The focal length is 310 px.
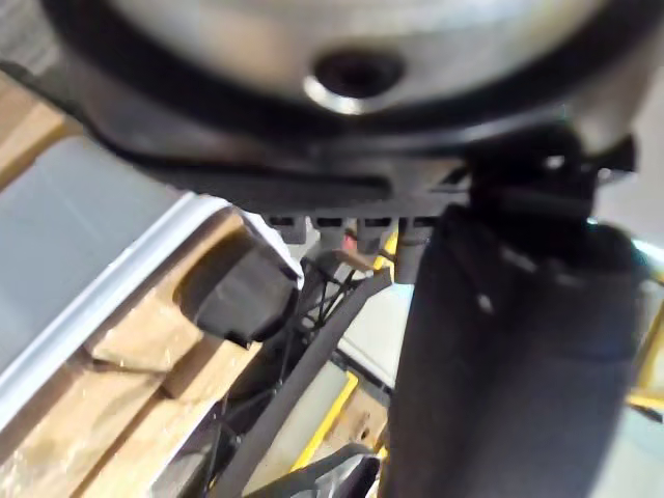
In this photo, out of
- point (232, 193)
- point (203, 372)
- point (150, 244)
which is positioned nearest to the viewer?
point (232, 193)

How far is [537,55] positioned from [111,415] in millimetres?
529

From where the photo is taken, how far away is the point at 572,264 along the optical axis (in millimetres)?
42

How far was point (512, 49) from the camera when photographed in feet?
0.138

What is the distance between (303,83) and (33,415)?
451 mm

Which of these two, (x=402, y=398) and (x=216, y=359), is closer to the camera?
(x=402, y=398)

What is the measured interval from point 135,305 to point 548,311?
39.7 cm

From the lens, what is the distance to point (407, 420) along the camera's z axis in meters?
0.065

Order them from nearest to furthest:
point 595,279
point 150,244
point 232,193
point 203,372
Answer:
point 595,279
point 232,193
point 150,244
point 203,372

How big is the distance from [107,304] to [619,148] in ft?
1.275

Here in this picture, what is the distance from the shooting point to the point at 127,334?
13.70 inches

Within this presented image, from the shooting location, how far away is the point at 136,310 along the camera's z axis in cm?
34.5

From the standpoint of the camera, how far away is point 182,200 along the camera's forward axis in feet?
1.068

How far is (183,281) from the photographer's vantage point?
37.6 cm

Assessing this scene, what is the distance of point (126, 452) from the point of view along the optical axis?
0.462 metres

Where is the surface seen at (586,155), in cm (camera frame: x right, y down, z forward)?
(4.0, -1.9, 5.2)

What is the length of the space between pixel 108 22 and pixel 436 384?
74mm

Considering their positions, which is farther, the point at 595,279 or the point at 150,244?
the point at 150,244

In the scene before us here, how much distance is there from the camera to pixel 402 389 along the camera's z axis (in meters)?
0.067

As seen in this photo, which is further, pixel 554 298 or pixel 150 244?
pixel 150 244

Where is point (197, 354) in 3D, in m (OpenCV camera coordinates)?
(-0.227, 0.134, 0.472)

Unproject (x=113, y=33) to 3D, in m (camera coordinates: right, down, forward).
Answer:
(-0.031, -0.032, 0.041)

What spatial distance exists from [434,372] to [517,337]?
0.057 ft
